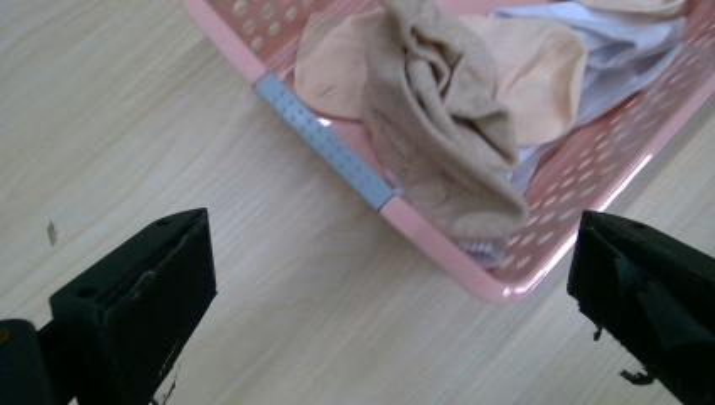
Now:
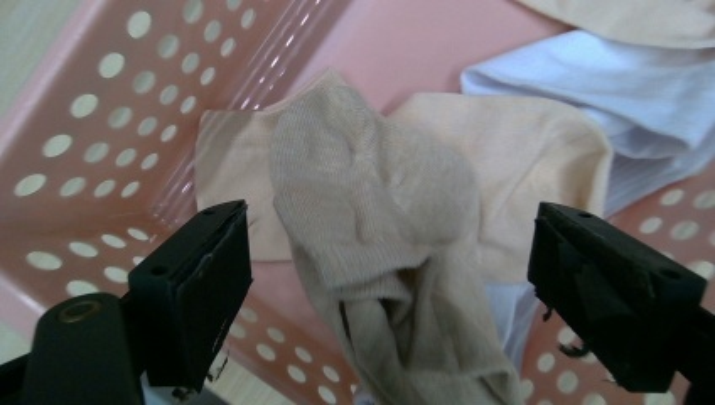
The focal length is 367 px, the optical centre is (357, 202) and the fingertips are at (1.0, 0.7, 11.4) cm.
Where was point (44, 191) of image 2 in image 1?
out of view
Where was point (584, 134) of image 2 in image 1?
[568, 41]
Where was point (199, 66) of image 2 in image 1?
out of view
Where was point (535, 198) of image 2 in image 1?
[534, 85]
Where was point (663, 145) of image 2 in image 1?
[622, 52]
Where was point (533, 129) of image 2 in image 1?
[534, 34]
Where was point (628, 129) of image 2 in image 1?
[601, 45]
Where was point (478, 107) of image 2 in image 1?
[499, 23]
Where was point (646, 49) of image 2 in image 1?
[615, 13]
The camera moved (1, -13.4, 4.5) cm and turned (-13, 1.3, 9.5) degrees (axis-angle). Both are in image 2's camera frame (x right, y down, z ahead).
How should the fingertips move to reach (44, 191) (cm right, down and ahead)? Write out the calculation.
Match in image 1: out of view, so can't triangulate
Depth ≈ 12.0 cm
Right of the camera = (x − centre x) × depth / focal length = (44 − 357) × 12.0 / 367 = -10.2 cm
Down from the camera = (y − centre y) × depth / focal length = (191 − 202) × 12.0 / 367 = -0.4 cm
Offset = (right, down, depth) − fingertips = (-10.2, -0.4, 12.0) − (1.0, 0.7, 11.4) = (-11.2, -1.1, 0.6) cm
Between the fingers? no
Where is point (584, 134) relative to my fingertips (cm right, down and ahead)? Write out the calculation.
Match in image 1: (568, 41)
Lens distortion: small
Corrected for the turn = (568, 41) rotated by (13, -1.3, -9.5) degrees = (547, -107)
Disparity in y = -107 − 134 = -241 px
Pixels from centre = -107 − 202 = -309 px
Depth = (focal length × move down − pixels from centre × move ahead) / disparity = (367 × (-13.4) − (-309) × 4.5) / (-241) = (-4917.8 − (-1390.5)) / (-241) = -3527.3 / (-241) = 14.6 cm
Right of the camera = (x − centre x) × depth / focal length = (584 − 357) × 14.6 / 367 = 9.0 cm
Down from the camera = (y − centre y) × depth / focal length = (134 − 202) × 14.6 / 367 = -2.7 cm
Offset = (right, down, depth) − fingertips = (9.0, -2.7, 14.6) − (1.0, 0.7, 11.4) = (8.0, -3.4, 3.2) cm
Between the fingers? no
